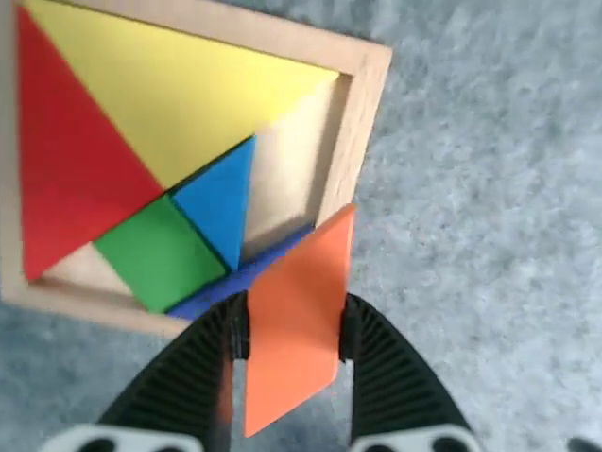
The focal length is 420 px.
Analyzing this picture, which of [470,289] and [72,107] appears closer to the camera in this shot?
[72,107]

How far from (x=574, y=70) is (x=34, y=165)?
177 mm

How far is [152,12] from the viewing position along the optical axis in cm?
12.7

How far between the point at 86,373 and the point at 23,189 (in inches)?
3.38

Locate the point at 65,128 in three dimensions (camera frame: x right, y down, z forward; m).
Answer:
(-0.076, -0.031, 0.139)

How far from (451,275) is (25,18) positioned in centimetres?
16.5

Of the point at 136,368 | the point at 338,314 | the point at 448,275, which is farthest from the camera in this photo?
the point at 136,368

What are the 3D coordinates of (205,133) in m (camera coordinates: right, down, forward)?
(-0.031, -0.030, 0.138)

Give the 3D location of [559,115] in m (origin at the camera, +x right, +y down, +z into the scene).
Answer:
(0.084, -0.036, 0.137)

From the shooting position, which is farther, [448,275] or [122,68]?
[448,275]

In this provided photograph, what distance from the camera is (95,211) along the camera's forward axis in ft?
0.490

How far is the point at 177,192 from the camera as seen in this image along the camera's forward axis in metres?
0.147

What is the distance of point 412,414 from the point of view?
8.0 centimetres

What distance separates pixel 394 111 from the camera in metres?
0.140

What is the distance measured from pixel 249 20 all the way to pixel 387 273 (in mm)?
100

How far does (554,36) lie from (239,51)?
0.096 m

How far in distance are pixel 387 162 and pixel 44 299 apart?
13.9 centimetres

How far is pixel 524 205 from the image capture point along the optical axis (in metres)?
0.149

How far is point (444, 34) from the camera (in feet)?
0.429

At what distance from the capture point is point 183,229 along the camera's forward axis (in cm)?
15.0

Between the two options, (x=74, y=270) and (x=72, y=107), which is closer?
(x=72, y=107)

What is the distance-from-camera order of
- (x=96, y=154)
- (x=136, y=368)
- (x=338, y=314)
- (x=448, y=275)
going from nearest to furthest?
(x=338, y=314) → (x=96, y=154) → (x=448, y=275) → (x=136, y=368)

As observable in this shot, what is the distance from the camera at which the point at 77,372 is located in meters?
0.188
